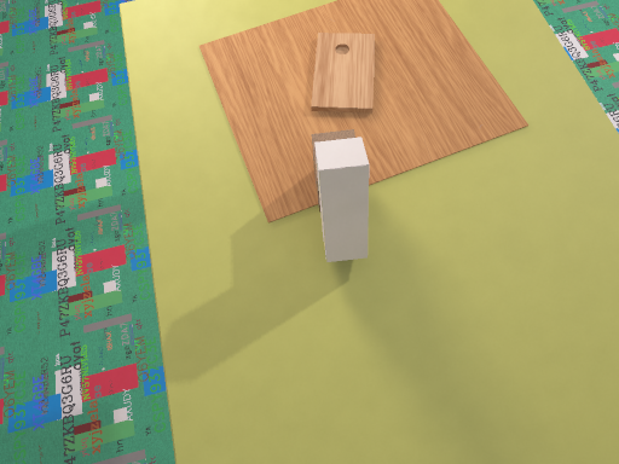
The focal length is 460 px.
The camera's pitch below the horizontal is 67 deg.
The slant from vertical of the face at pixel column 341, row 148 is 69 deg.
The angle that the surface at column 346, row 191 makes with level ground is 69 deg.
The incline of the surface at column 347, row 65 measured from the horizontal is 0 deg.
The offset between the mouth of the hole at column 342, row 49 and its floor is 5 millimeters.
